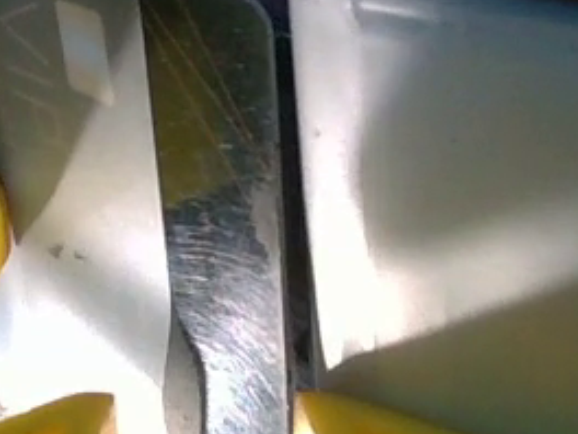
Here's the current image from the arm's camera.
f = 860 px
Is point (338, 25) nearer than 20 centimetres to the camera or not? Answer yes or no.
Yes.
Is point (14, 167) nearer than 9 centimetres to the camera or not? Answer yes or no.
No.
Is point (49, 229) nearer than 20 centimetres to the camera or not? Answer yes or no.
Yes.
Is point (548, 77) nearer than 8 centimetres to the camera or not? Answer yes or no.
Yes.
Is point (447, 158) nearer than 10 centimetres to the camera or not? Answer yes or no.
Yes.
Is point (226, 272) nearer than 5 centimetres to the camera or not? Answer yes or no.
No.
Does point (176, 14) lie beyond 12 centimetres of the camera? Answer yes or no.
No.
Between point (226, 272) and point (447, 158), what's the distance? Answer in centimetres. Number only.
4
